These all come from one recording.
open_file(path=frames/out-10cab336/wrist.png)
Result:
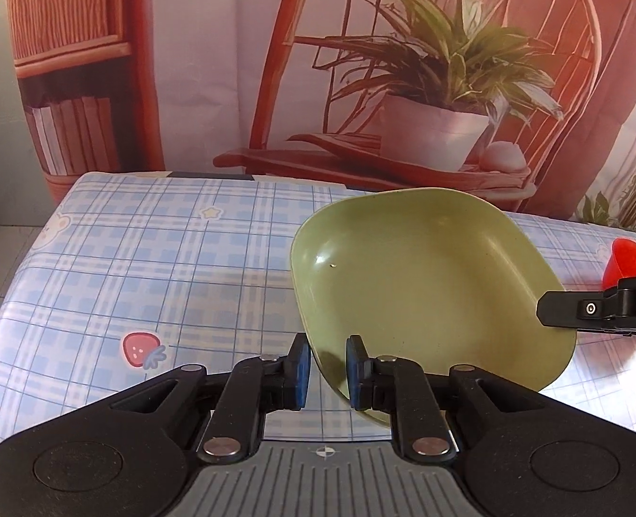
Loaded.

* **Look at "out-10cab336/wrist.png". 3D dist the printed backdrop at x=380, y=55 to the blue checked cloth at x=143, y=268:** 295 millimetres
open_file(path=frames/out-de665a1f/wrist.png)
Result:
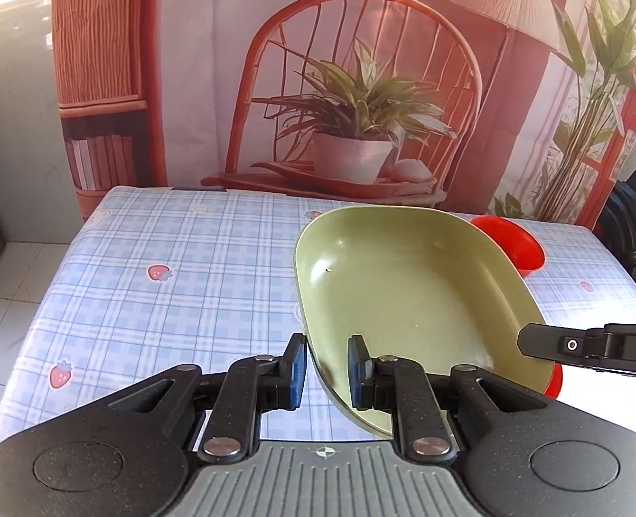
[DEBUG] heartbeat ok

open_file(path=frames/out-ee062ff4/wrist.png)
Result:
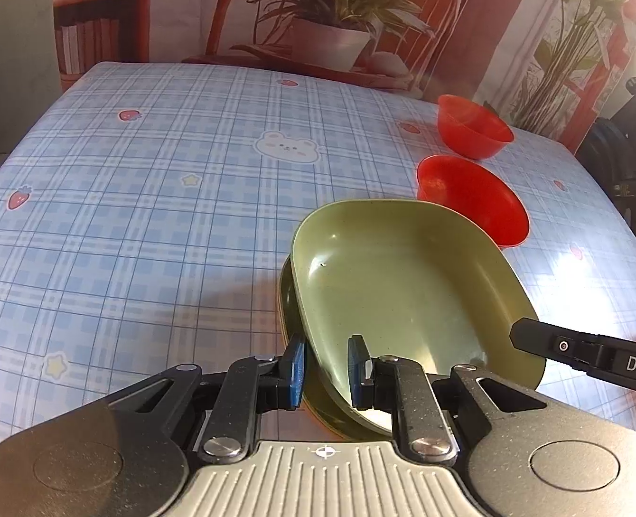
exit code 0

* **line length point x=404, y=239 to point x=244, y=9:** 505 millimetres
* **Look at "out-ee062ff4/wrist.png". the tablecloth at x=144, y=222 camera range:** 253 millimetres
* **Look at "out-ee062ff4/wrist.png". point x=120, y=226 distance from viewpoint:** 245 millimetres
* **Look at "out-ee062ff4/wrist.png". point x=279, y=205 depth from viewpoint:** 295 millimetres
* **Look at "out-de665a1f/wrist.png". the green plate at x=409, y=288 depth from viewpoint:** 201 millimetres
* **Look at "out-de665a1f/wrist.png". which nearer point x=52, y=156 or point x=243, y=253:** point x=243, y=253
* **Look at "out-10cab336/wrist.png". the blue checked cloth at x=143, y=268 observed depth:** 233 millimetres
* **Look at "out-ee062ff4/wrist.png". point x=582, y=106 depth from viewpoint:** 623 millimetres
